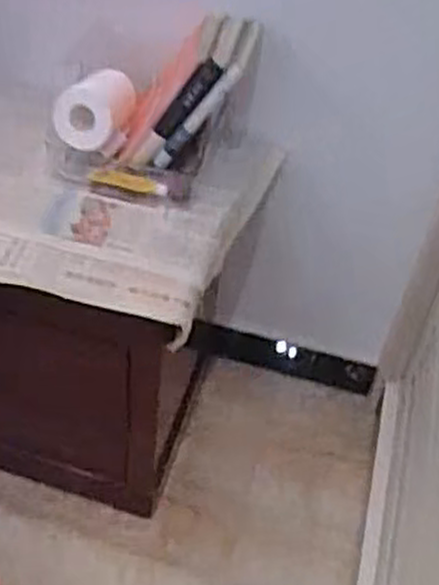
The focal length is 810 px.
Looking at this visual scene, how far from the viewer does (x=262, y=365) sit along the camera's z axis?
1677mm

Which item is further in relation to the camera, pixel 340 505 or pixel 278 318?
pixel 278 318

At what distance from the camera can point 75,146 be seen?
3.786 feet

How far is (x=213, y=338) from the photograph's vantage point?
5.457 feet

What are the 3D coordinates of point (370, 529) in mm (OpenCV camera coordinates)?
(245, 389, 1374)

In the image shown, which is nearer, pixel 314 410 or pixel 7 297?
pixel 7 297

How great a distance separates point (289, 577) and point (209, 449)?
29.6 cm

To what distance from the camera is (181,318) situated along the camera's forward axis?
1.000 metres

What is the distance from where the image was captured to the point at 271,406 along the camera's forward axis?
5.331 ft

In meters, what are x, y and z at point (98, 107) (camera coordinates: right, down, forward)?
(-0.173, -0.265, 1.135)

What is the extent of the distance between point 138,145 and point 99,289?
0.246 metres

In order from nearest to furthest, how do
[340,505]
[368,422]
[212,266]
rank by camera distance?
[212,266]
[340,505]
[368,422]

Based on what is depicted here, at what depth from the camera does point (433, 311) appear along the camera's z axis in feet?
4.410

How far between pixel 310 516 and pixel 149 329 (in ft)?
1.805

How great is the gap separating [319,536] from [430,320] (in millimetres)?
404

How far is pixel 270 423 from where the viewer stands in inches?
62.87

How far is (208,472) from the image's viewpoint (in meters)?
1.507

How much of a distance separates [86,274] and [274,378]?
2.362 ft

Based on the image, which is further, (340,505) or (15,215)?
(340,505)

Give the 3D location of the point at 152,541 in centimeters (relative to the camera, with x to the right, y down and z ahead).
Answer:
(-11.7, 42.9, 139.4)

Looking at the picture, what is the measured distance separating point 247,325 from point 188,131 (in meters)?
0.614

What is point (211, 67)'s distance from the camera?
1063 millimetres

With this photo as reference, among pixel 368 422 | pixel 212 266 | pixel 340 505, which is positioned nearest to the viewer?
pixel 212 266
